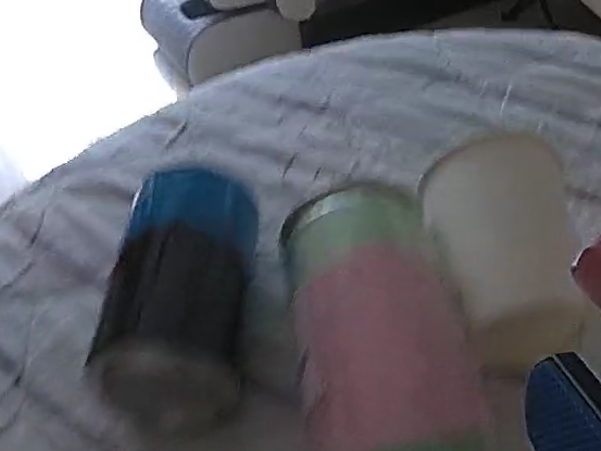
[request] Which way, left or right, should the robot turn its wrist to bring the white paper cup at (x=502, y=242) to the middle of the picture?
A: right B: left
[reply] A
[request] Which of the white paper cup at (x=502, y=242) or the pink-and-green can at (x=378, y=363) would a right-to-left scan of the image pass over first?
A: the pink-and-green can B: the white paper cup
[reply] B
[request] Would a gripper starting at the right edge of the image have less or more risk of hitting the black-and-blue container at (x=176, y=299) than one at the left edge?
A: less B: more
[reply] A
